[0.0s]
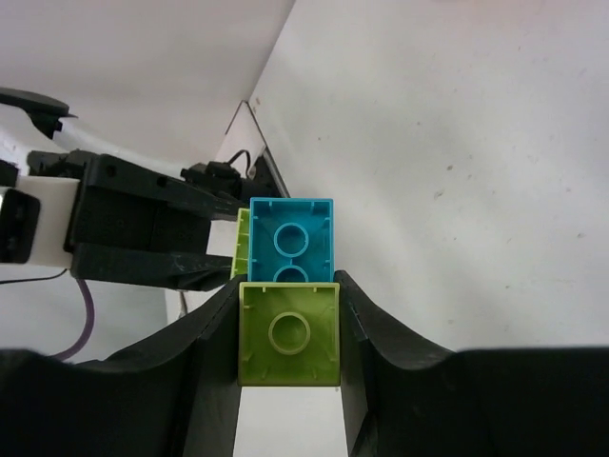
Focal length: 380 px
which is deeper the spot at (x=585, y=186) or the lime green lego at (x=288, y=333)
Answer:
the spot at (x=585, y=186)
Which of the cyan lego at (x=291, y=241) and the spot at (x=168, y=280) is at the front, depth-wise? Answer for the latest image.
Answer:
the cyan lego at (x=291, y=241)
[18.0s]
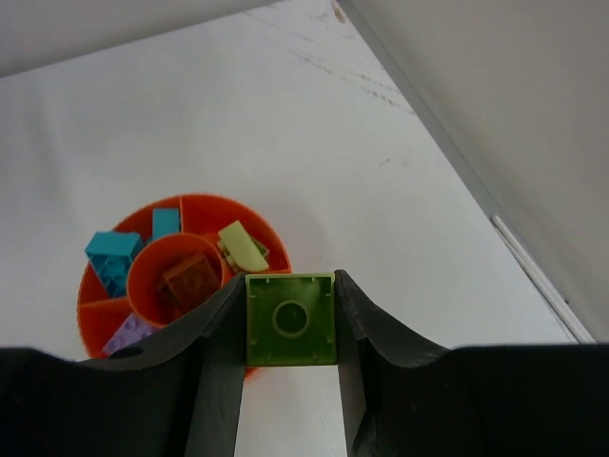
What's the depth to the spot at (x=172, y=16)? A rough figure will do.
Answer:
49 cm
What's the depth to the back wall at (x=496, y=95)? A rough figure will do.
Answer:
35 cm
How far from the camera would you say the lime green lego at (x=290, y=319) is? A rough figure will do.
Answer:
13 cm
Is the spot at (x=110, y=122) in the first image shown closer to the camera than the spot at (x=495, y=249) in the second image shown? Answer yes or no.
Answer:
no
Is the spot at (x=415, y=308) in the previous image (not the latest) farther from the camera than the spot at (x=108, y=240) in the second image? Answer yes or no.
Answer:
yes
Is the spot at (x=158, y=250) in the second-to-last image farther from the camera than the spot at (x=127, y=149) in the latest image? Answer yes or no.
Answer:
no
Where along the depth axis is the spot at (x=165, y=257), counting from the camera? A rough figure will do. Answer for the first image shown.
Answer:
25 cm
